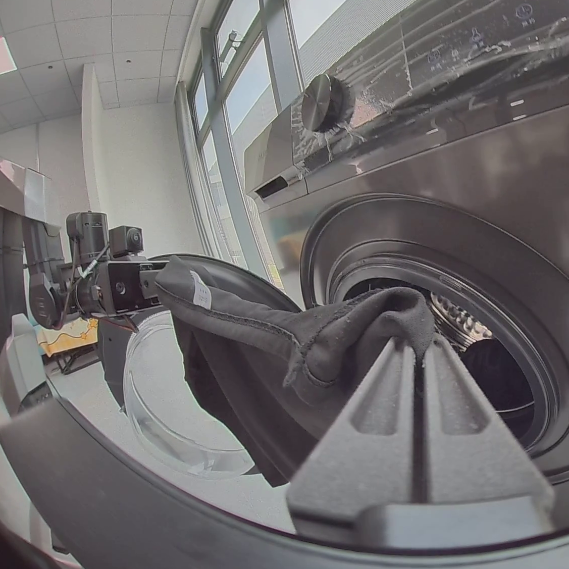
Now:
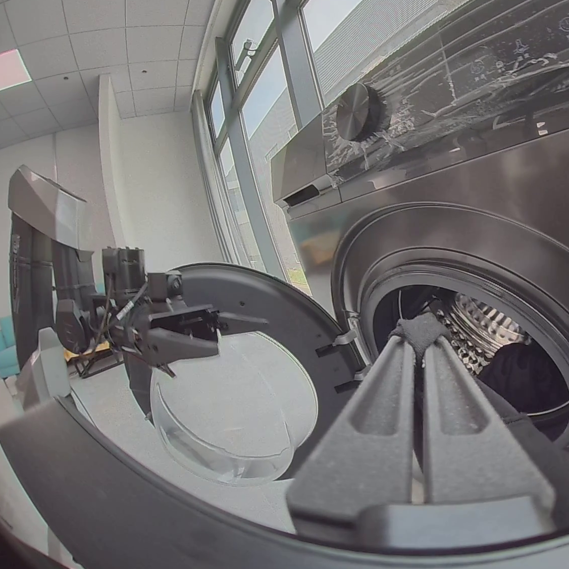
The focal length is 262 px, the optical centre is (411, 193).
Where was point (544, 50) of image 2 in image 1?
[498, 38]
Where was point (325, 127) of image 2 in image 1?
[293, 119]
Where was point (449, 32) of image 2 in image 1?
[409, 22]
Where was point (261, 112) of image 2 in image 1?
[245, 106]
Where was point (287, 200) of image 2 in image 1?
[258, 192]
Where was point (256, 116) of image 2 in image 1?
[240, 110]
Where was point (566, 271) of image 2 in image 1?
[525, 266]
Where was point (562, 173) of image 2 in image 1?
[517, 165]
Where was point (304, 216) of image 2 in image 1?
[275, 208]
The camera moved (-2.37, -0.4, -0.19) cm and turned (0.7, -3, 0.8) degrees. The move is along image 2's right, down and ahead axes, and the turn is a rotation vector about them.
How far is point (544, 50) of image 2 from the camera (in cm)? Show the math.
Same point in image 1: (498, 38)
Lens distortion: too large to triangulate
Depth: about 14.4 cm
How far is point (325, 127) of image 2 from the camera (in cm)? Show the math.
Same point in image 1: (293, 119)
Lens distortion: too large to triangulate
Depth: about 31.7 cm
